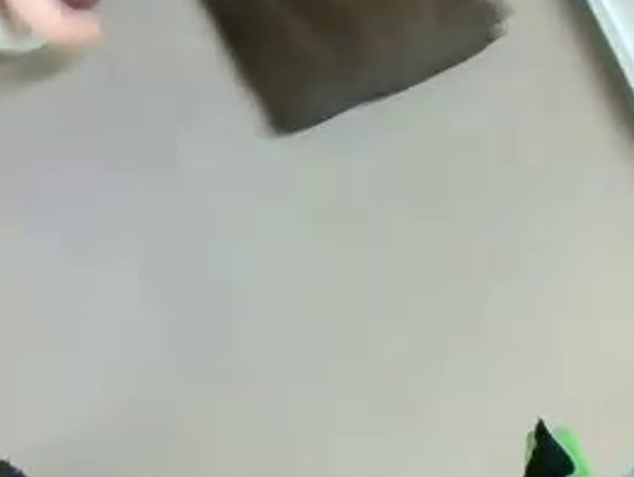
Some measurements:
Pixel (8, 214) is how far from the camera?
[A] 16 cm [B] 3 cm [C] 7 cm [D] 35 cm
-> D
So how far away from us is pixel (407, 361) in this picture?
[A] 73 cm [B] 16 cm [C] 43 cm [D] 26 cm
-> C
Pixel (187, 136) vs pixel (567, 395): is the first one nearer the camera?
[A] Yes [B] No
-> A
the depth at pixel (371, 458)?
[A] 20 cm [B] 42 cm
-> B
What's the range from the camera to pixel (327, 238)?
[A] 442 cm [B] 202 cm [C] 42 cm [D] 92 cm
-> C
Depth to pixel (381, 151), please.
[A] 44 cm [B] 20 cm
-> A
In the actual world, pixel (8, 214) is how far from pixel (407, 361)?
[A] 21 cm [B] 10 cm [C] 4 cm
-> A
